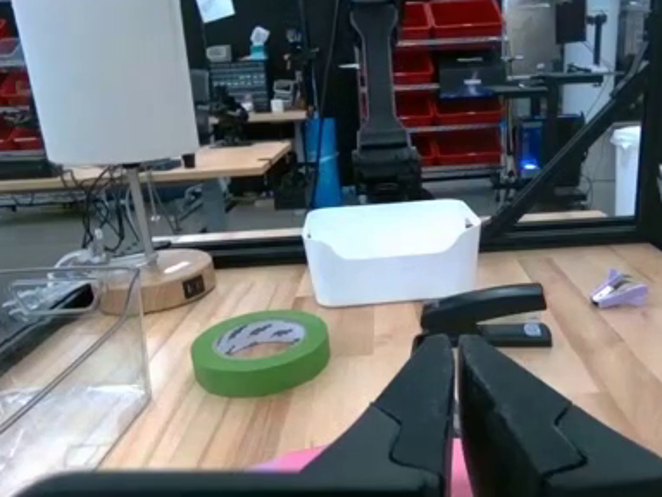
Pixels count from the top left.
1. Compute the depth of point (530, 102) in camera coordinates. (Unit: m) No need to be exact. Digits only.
4.3
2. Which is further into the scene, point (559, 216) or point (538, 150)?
point (538, 150)
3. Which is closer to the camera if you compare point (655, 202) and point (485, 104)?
point (655, 202)
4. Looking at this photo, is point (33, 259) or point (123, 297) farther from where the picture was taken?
point (33, 259)
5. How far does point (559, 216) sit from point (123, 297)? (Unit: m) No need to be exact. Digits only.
0.6
